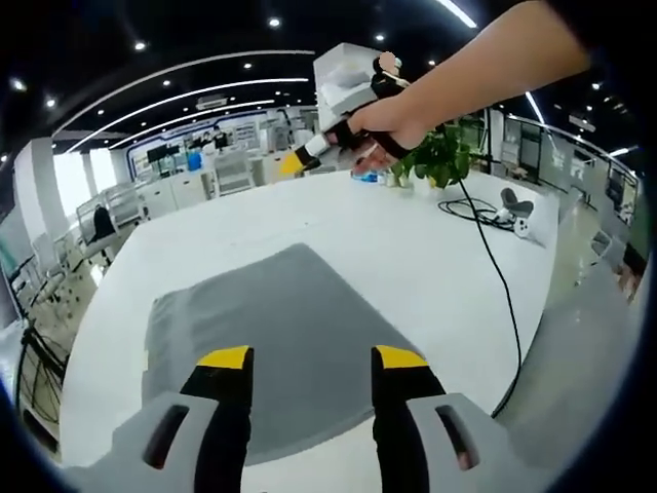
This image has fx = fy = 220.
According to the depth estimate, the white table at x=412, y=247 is 0.469 m from the camera.
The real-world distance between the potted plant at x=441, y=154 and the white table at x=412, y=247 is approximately 0.434 m.
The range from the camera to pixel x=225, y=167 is 2.335 m.
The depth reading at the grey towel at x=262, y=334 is 0.292 m.
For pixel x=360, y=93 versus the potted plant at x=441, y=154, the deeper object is the potted plant at x=441, y=154.
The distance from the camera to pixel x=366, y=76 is 0.229 m.
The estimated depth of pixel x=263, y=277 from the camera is 0.408 m.
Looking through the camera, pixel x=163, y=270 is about 0.449 m away.
